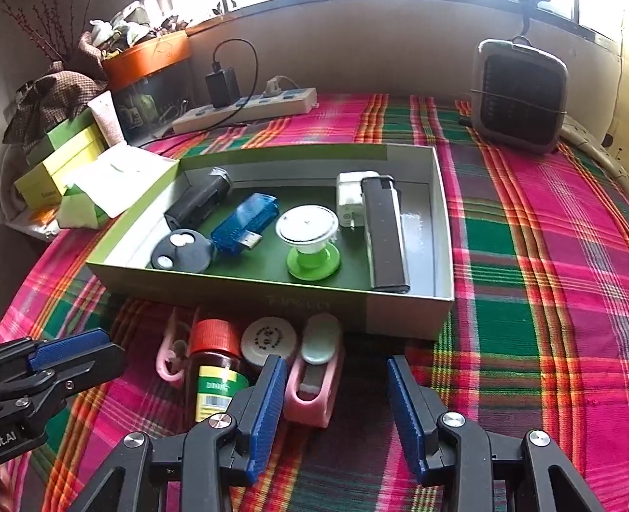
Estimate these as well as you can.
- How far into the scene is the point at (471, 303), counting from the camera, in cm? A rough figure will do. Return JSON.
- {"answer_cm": 15}
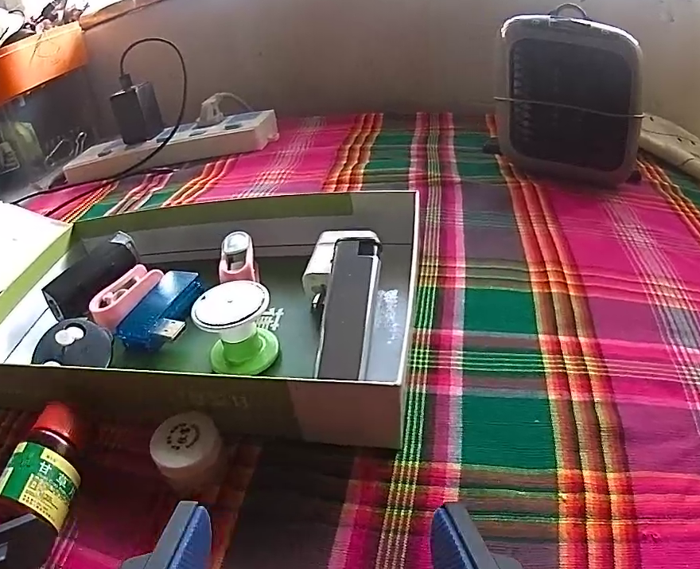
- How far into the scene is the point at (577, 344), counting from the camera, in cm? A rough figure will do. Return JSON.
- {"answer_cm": 21}
